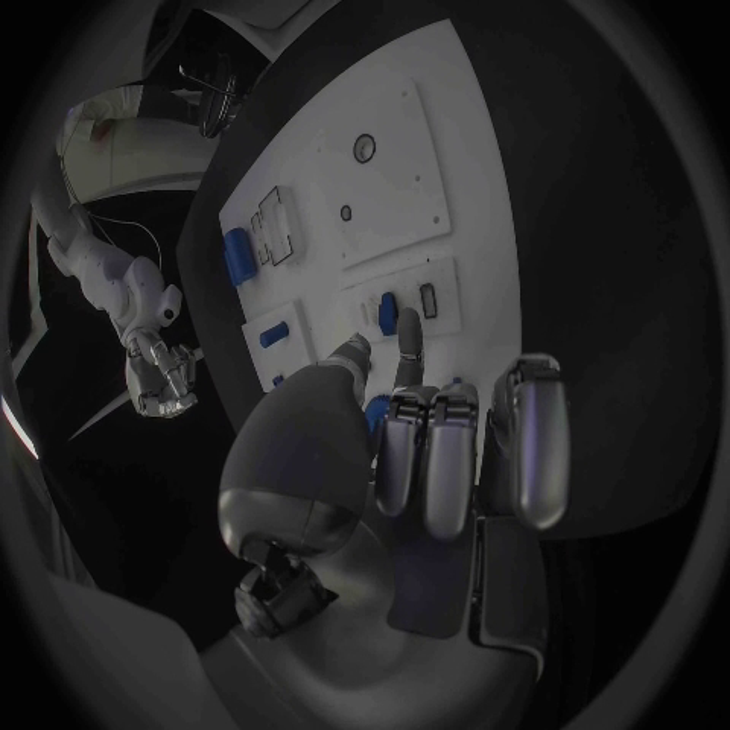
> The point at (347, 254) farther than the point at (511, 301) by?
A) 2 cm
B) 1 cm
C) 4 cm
C) 4 cm
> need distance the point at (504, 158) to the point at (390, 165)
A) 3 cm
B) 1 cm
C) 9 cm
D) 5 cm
C) 9 cm
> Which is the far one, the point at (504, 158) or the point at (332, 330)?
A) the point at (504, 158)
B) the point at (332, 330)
B) the point at (332, 330)
